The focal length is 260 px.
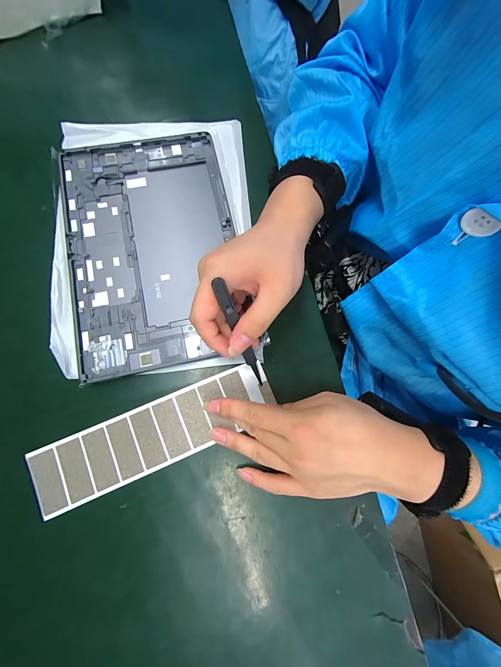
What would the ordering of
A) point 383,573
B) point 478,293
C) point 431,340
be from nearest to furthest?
point 478,293 → point 431,340 → point 383,573

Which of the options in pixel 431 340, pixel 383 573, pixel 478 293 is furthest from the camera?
pixel 383 573

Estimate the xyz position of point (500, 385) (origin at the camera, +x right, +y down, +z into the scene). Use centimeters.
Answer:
(17.1, 3.5, 17.8)

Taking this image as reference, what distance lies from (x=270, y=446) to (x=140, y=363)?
0.453 feet

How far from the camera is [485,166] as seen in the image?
143mm

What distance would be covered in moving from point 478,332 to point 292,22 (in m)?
0.726

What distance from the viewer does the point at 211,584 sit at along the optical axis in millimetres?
213

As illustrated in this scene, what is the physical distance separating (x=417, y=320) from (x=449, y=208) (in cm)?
7.7

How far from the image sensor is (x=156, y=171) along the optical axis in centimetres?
29.1

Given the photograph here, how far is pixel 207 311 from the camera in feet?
0.615

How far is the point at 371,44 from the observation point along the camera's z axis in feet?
0.761

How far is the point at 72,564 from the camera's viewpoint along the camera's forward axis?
0.708 feet

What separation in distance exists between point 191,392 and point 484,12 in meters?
0.306

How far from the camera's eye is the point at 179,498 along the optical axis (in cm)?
22.7

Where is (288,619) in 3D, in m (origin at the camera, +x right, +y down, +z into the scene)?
(0.031, 0.231, 0.209)

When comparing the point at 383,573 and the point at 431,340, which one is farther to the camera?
the point at 383,573

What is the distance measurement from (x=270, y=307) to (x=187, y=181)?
19.9 centimetres

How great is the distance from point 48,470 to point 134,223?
0.800 ft

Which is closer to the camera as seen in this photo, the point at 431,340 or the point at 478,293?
the point at 478,293

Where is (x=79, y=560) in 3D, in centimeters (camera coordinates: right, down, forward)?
(-14.2, 18.8, 21.6)

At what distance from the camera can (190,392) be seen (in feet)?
0.792

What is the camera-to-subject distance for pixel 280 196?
0.749 ft

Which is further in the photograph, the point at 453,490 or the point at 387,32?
the point at 387,32
